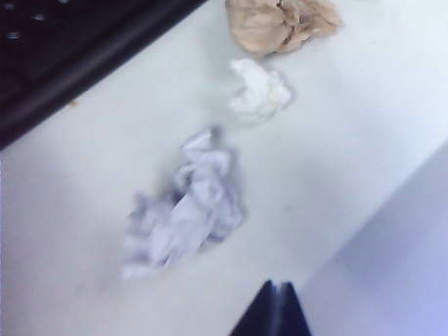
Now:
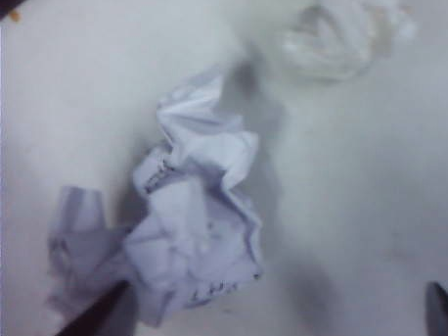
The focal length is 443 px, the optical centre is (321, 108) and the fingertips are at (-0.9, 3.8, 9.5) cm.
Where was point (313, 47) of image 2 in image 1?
[243, 104]
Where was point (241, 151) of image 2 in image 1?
[224, 160]
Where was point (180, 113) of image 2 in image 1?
[192, 147]
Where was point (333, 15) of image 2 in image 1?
[251, 89]
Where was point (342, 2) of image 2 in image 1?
[256, 84]
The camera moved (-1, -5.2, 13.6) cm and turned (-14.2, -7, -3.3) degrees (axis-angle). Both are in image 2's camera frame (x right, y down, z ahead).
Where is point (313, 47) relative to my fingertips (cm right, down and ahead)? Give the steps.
Match in image 1: (243, 104)
Lens distortion: small
Corrected for the turn = (243, 104) rotated by (14.2, 7, 3.3) degrees = (300, -11)
Parallax in y = -11 - 47 = -58 px
Pixels from centre = -11 - 108 = -119 px
Depth = (focal length * move down - pixels from centre * move ahead) / parallax = (443 * (-5.2) - (-119) * 13.6) / (-58) = (-2303.6 - (-1618.4)) / (-58) = -685.2 / (-58) = 11.8 cm
Right of the camera = (x - centre x) * depth / focal length = (313 - 321) * 11.8 / 443 = -0.2 cm
Down from the camera = (y - centre y) * depth / focal length = (47 - 108) * 11.8 / 443 = -1.6 cm
Offset = (right, down, depth) - fingertips = (-0.2, -1.6, 11.8) - (-0.9, 3.8, 9.5) = (0.7, -5.4, 2.3) cm
Between the fingers? no
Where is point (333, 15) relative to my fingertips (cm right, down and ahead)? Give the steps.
Match in image 1: (251, 89)
Lens distortion: small
Corrected for the turn = (251, 89) rotated by (14.2, 7, 3.3) degrees = (309, -26)
Parallax in y = -26 - 15 = -41 px
Pixels from centre = -26 - 108 = -134 px
Depth = (focal length * move down - pixels from centre * move ahead) / parallax = (443 * (-5.2) - (-134) * 13.6) / (-41) = (-2303.6 - (-1822.4)) / (-41) = -481.2 / (-41) = 11.7 cm
Right of the camera = (x - centre x) * depth / focal length = (333 - 321) * 11.7 / 443 = 0.3 cm
Down from the camera = (y - centre y) * depth / focal length = (15 - 108) * 11.7 / 443 = -2.5 cm
Offset = (right, down, depth) - fingertips = (0.3, -2.5, 11.7) - (-0.9, 3.8, 9.5) = (1.2, -6.3, 2.2) cm
Between the fingers? no
